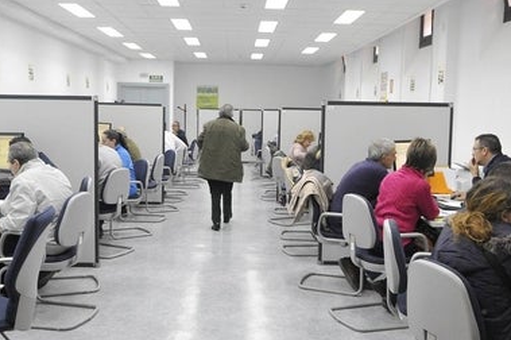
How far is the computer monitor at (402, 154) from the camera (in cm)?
443.4
